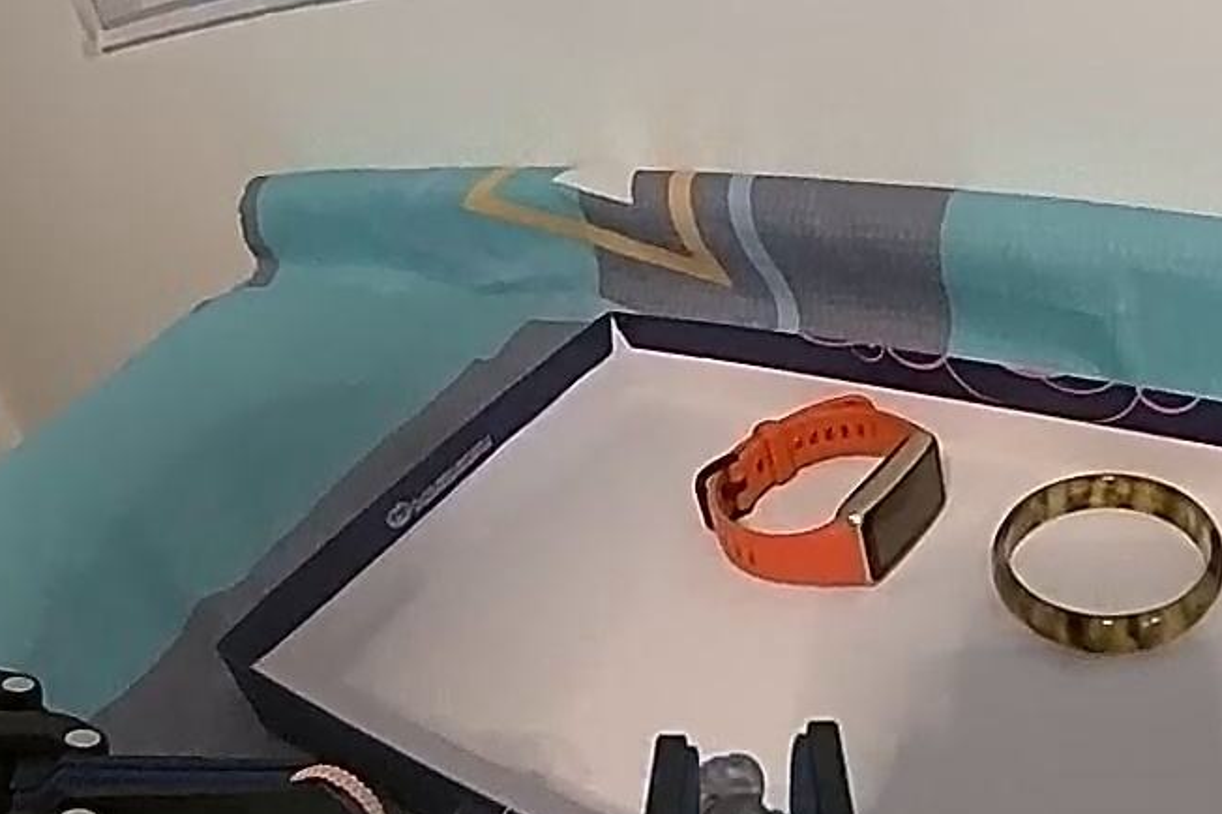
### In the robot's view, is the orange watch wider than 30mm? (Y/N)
Y

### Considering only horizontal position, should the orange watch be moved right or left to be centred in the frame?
left

